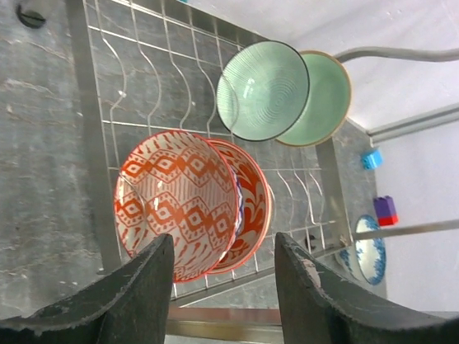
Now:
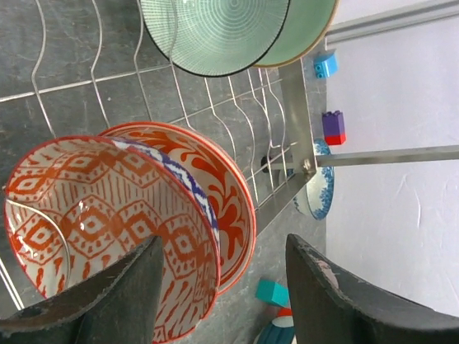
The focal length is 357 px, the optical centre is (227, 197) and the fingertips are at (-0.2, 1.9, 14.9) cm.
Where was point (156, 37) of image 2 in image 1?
[224, 119]
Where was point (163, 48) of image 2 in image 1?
[227, 125]
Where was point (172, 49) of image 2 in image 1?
[233, 126]
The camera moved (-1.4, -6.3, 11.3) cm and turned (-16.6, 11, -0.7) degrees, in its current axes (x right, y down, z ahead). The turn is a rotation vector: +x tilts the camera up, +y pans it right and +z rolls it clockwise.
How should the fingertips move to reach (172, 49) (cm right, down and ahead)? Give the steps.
Match in image 1: (233, 126)
Lens distortion: too large to triangulate
Depth ≈ 27.7 cm
Right of the camera = (x - centre x) * depth / focal length = (172 - 227) * 27.7 / 357 = -4.3 cm
Down from the camera = (y - centre y) * depth / focal length = (49 - 197) * 27.7 / 357 = -11.5 cm
From the fingertips = (right, down, depth) - fingertips = (-4.3, -11.5, 27.7) - (-0.2, 1.9, 14.9) = (-4.1, -13.4, 12.8) cm
Is that point where the fingertips would close? no
